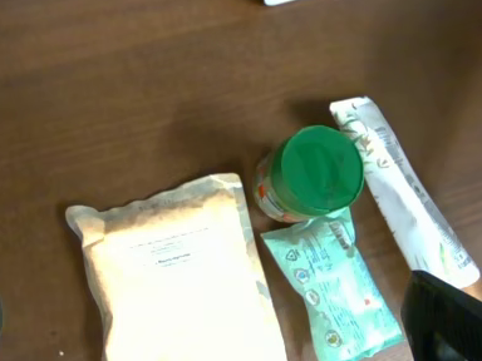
Operator: Starting above the packet at (173,266), does the gripper need to move right in the image to reach the teal pouch?
Robot: Yes
Operator: Between the packet at (173,266) and the teal pouch, which has the larger pixel column number, counting from the image's left edge: the teal pouch or the packet at (173,266)?
Robot: The teal pouch
Operator: Viewing this photo on a small screen that starts at the top and scrolls down, which of the teal pouch or the packet at (173,266) comes into view last?
Robot: The teal pouch
Operator: Ranking the objects by how close they appear to the image's bottom edge, closest first, does the packet at (173,266) rank above the teal pouch?
Robot: No
